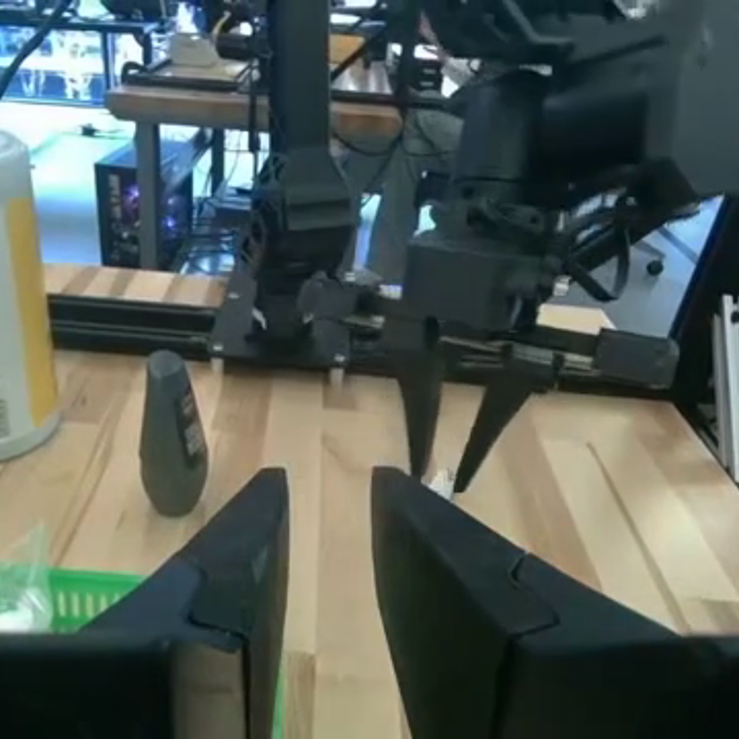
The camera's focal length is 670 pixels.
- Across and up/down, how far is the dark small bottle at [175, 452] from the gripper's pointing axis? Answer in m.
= left by 0.074; down by 0.130
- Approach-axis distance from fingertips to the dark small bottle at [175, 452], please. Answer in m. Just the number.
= 0.275
